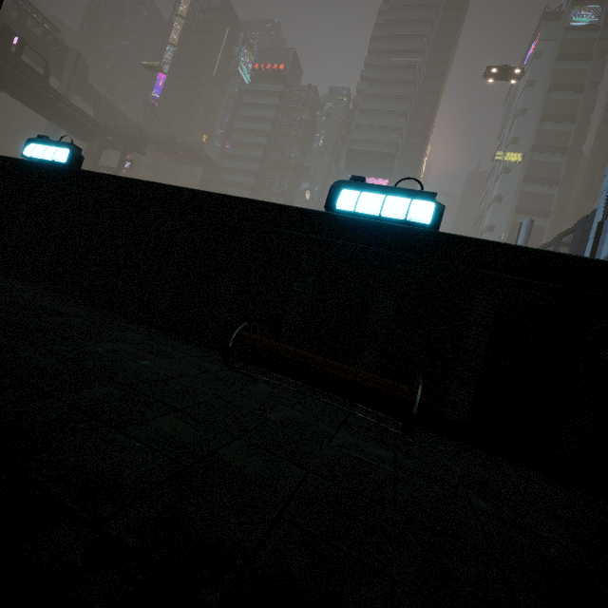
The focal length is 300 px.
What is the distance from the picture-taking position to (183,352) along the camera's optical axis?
320 cm

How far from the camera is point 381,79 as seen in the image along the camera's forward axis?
56.8 meters

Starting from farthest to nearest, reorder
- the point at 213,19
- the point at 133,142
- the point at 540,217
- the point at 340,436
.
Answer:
the point at 213,19 > the point at 540,217 > the point at 133,142 > the point at 340,436

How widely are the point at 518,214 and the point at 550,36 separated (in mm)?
37854

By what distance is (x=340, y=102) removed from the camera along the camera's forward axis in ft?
209

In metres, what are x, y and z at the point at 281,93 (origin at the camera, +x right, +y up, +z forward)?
(-4.80, 45.25, 65.38)

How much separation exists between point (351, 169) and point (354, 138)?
5.38 m

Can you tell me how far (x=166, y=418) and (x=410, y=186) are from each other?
71.3 metres

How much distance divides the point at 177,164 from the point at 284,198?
90.7ft

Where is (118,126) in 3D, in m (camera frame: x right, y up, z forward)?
(-27.93, 26.65, 45.72)

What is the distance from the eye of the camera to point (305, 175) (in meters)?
65.7

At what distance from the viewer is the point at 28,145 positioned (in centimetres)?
543

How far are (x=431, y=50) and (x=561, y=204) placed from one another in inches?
1562

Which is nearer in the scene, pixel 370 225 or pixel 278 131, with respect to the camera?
pixel 370 225

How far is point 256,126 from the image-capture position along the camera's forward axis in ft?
214

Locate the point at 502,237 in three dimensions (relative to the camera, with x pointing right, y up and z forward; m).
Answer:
(36.59, 12.20, 56.16)

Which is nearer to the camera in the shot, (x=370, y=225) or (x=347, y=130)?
(x=370, y=225)

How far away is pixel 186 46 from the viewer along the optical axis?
3083 inches

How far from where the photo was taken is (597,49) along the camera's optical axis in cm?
5722

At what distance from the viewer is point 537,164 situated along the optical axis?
55.5 meters

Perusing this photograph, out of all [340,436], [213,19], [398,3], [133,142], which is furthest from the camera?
[213,19]

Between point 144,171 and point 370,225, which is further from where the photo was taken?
point 144,171

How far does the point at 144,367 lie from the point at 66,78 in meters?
73.8
